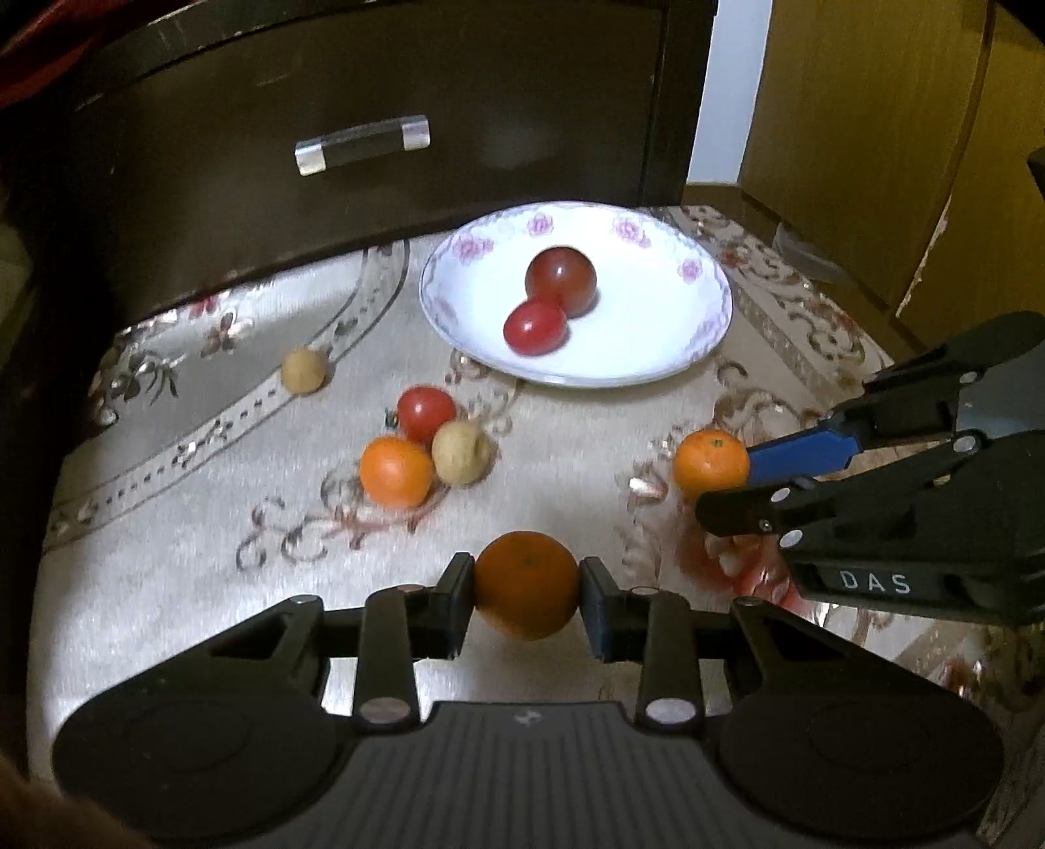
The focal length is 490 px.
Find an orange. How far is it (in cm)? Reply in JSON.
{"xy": [526, 583], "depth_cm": 13.4}
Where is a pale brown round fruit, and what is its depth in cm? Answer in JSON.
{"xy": [460, 452], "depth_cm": 21.0}
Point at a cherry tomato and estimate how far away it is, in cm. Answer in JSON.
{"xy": [426, 412], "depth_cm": 22.1}
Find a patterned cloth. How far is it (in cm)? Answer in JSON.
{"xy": [164, 555], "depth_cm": 19.1}
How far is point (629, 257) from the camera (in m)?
0.312
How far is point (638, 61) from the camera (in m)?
0.270
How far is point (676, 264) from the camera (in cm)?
29.5
